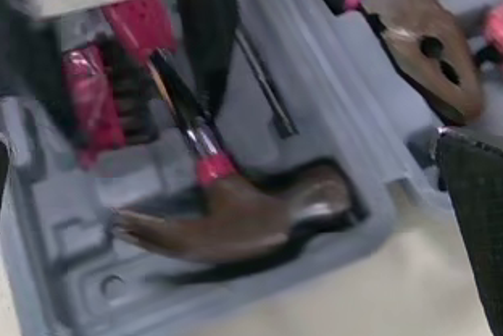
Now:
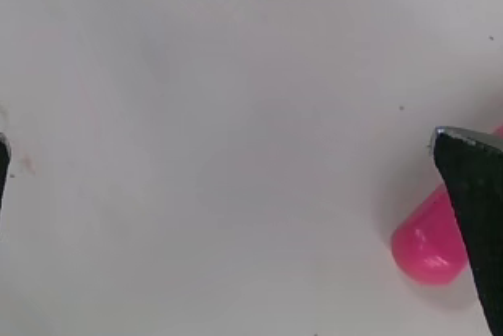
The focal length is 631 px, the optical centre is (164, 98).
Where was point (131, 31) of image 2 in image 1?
out of view
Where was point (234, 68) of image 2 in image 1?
out of view
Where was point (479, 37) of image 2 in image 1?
out of view
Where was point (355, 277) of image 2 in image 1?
out of view
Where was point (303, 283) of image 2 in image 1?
out of view
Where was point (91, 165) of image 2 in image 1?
out of view
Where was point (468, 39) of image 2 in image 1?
out of view
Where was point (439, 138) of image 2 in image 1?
on the gripper
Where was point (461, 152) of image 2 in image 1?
on the gripper
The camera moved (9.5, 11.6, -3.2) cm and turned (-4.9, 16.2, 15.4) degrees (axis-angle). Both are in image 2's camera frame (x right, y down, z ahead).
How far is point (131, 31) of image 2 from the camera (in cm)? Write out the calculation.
In image 1: out of view, so can't triangulate
Depth by eye ≈ 21.9 cm
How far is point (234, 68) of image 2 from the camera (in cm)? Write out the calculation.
In image 1: out of view, so can't triangulate
Depth by eye ≈ 21.5 cm
